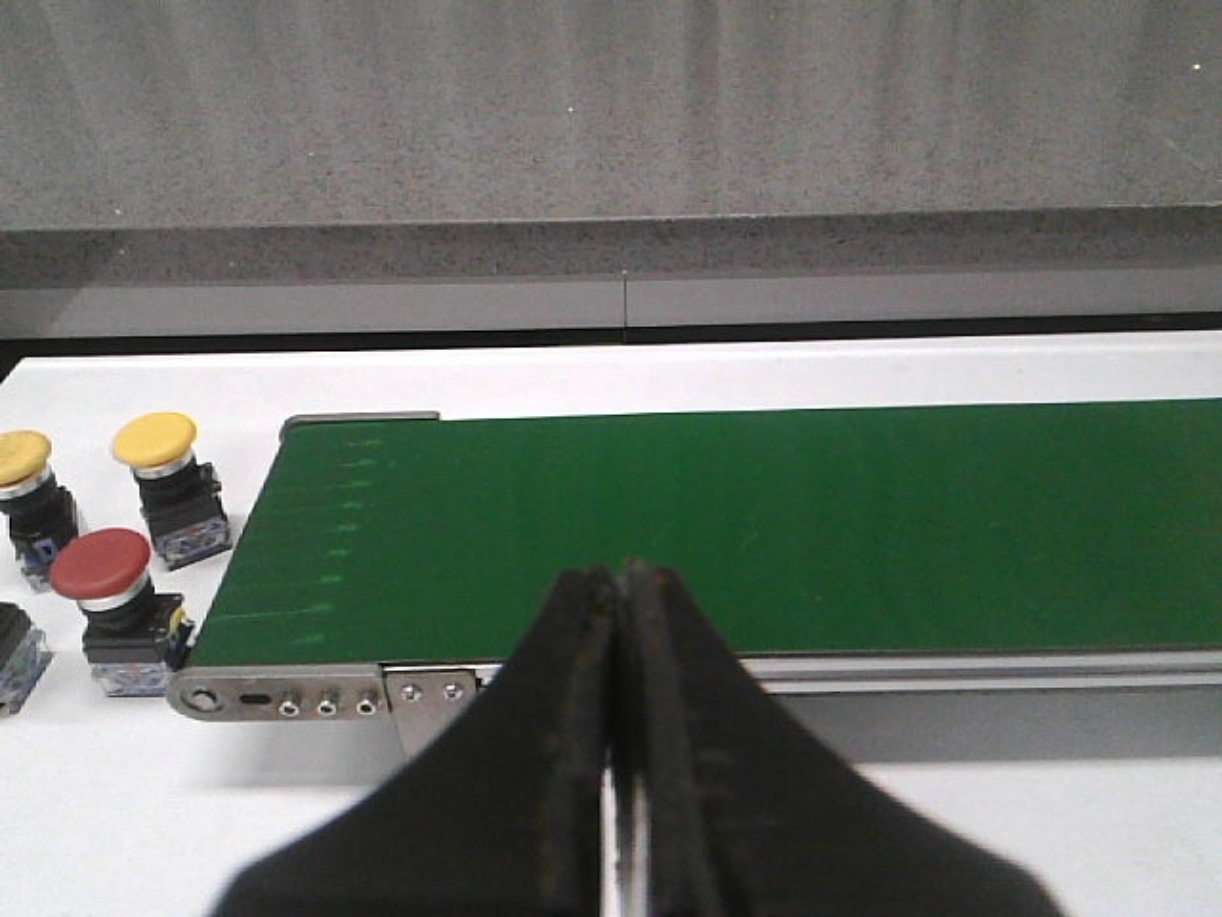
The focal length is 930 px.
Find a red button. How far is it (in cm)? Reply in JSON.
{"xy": [104, 562], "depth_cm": 38.7}
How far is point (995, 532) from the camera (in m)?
0.396
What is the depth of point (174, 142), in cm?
69.2
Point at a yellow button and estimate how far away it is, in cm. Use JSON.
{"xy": [23, 447], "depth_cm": 44.9}
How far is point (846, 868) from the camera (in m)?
0.061
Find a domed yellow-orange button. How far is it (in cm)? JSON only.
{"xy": [149, 440], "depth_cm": 45.2}
